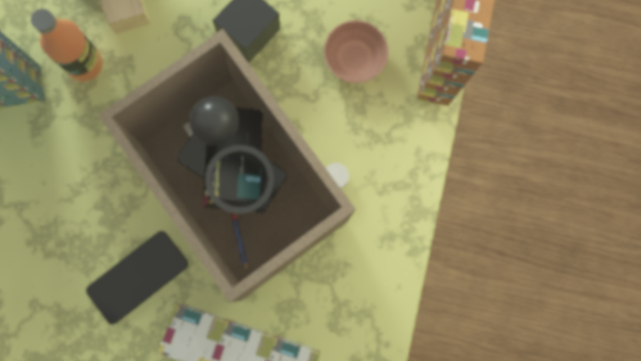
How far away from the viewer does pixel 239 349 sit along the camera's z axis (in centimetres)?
127.5

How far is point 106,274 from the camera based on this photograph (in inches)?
53.05

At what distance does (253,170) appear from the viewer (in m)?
1.236

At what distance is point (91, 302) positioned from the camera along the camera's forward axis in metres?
1.350

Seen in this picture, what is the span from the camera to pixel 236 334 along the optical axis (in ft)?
4.193

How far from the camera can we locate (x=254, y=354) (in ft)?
4.183

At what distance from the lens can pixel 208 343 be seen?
127.6 centimetres

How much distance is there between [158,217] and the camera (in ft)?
4.487

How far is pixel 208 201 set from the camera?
1.240 metres
